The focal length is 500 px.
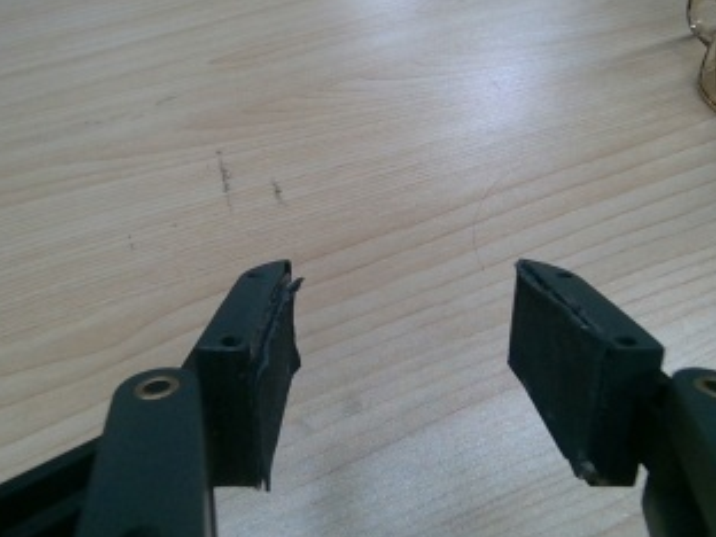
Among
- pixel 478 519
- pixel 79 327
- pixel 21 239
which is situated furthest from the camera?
pixel 21 239

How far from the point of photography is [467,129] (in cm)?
23.1

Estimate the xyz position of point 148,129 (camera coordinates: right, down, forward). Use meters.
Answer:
(-0.106, -0.070, 0.249)

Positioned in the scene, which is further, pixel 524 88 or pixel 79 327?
pixel 524 88

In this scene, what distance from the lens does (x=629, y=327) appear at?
77 mm

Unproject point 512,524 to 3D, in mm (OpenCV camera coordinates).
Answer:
(41, 68, 132)

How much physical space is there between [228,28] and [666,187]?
255mm

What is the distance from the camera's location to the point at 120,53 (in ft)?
0.97

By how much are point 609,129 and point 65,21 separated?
1.111 feet

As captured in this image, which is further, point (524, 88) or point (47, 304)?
point (524, 88)

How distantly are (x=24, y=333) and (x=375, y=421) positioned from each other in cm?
13.4

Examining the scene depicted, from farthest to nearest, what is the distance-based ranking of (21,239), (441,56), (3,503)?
1. (441,56)
2. (21,239)
3. (3,503)

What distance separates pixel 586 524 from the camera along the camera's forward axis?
131 millimetres

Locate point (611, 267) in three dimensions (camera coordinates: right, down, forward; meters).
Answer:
(0.091, 0.000, 0.179)

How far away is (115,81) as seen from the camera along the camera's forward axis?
0.28 meters

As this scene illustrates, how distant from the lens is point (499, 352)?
16.3 centimetres

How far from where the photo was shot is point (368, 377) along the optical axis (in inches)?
6.34

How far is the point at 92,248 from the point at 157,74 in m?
0.13

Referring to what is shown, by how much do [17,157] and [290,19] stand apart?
172 millimetres

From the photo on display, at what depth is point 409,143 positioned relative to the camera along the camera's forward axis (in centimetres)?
22.8

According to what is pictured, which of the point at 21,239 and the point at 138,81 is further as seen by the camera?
the point at 138,81

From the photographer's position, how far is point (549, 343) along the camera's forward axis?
90 millimetres

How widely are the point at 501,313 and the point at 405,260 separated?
0.04 meters
